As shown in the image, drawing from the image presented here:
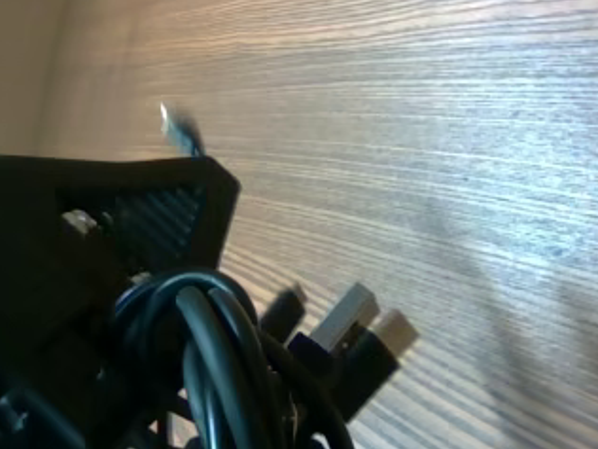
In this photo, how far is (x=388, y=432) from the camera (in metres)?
0.253

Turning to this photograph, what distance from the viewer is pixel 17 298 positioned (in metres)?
0.101

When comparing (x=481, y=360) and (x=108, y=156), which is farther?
(x=108, y=156)

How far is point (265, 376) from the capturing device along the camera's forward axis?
0.085 metres

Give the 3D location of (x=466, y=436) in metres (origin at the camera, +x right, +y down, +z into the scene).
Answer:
(0.061, 0.077, 0.225)

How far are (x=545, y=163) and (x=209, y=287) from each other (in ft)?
0.544

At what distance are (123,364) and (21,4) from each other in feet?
2.482

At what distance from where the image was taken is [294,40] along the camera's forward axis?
0.361 m

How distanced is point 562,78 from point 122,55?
0.458m

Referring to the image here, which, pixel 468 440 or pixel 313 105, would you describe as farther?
pixel 313 105

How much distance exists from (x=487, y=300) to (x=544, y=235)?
31 millimetres

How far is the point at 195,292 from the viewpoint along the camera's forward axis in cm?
9.2

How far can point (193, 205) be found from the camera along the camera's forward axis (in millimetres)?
163

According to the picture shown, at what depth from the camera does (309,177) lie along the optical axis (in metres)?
0.325

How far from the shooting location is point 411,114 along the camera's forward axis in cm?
27.9

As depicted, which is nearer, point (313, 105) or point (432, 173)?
point (432, 173)

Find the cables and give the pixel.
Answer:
[231,379]

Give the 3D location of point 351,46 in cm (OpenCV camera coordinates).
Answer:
(2.6, -9.1, 31.9)
